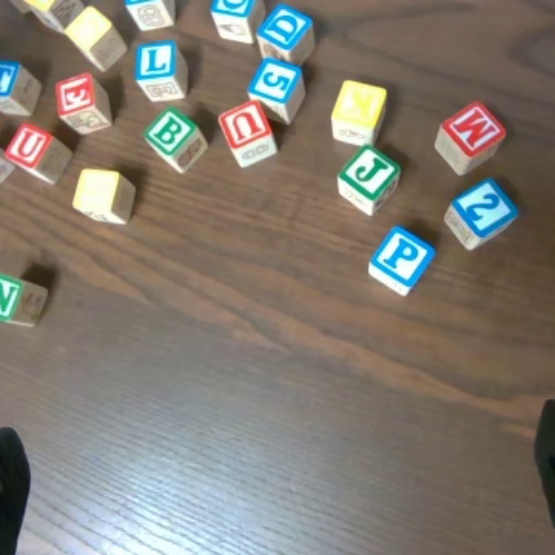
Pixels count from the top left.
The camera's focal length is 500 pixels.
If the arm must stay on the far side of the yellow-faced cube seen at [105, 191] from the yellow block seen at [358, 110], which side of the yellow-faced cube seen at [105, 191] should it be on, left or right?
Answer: left
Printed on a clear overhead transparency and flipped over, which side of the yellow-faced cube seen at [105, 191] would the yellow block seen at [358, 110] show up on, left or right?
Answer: left
